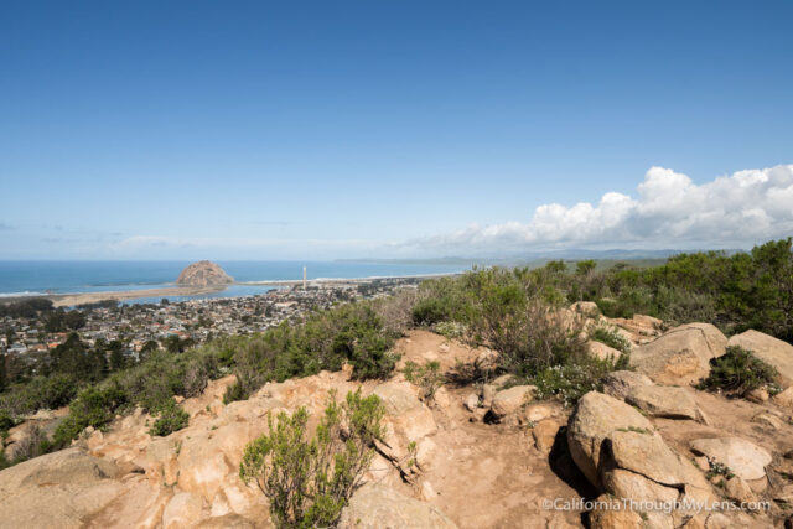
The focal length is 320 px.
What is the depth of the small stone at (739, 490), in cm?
357.2
